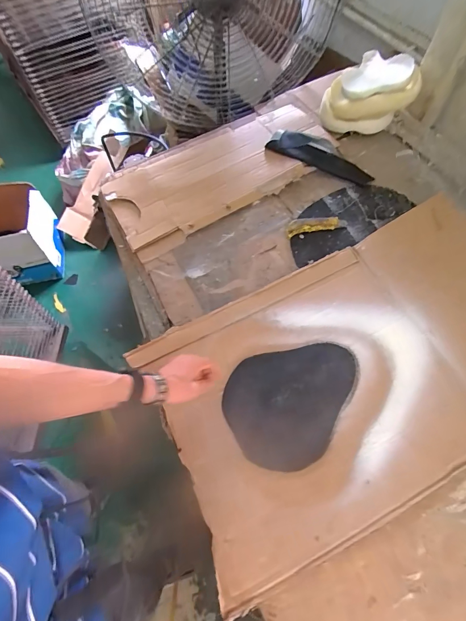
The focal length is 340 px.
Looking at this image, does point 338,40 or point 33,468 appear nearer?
point 33,468

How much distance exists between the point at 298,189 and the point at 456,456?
0.664 metres

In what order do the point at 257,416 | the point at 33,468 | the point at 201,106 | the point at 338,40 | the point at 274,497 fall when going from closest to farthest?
the point at 33,468 → the point at 274,497 → the point at 257,416 → the point at 201,106 → the point at 338,40

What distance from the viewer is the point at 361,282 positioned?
29.35 inches

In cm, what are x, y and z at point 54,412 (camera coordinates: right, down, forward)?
(-21.8, 12.4, 40.9)

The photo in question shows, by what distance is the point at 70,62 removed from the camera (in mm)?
1853

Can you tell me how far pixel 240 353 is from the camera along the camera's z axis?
2.264 feet

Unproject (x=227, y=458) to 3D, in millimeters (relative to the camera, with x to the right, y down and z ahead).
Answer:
(-10, 268, 604)

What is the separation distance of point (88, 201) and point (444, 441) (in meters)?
1.960

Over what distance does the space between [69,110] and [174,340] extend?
211.3 cm

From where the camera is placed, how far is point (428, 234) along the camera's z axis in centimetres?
76.1

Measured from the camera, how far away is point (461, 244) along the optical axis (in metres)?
0.737

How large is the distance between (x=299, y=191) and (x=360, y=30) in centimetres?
96.6

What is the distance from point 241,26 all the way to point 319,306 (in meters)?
0.808

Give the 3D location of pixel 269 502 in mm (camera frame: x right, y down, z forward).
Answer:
(61, 322, 561)

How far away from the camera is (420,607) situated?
497mm

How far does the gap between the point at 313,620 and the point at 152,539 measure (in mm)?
892

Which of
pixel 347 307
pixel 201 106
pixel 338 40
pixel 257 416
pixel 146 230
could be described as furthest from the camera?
pixel 338 40

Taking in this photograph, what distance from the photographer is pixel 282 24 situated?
0.959m

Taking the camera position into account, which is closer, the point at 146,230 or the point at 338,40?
the point at 146,230

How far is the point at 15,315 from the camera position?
128.7cm

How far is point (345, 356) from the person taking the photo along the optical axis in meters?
0.666

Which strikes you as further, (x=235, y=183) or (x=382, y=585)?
(x=235, y=183)
